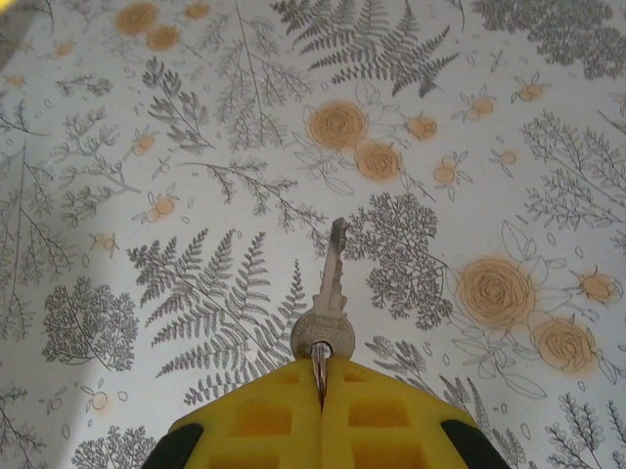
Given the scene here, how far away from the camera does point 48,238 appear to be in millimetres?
257

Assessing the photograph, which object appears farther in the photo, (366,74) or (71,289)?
(366,74)

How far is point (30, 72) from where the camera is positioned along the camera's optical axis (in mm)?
321

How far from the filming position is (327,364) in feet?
0.28

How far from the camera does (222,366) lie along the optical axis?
213mm

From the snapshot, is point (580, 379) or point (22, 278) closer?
point (580, 379)

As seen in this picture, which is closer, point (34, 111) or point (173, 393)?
point (173, 393)

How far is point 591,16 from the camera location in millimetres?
276

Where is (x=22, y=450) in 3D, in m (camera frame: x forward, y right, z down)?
(0.208, -0.161, 0.119)

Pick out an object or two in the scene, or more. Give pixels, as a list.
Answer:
- small silver metal key [330,294]

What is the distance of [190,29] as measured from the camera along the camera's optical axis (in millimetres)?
319

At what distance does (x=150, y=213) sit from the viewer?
255mm

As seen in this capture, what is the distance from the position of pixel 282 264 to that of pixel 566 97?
8.63 inches

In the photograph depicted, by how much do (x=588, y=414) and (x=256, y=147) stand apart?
0.798 ft

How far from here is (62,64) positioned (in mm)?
321

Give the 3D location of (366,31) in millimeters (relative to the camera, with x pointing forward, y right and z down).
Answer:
(295, 39, -157)

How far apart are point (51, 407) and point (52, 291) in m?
0.07

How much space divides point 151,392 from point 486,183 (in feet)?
0.77
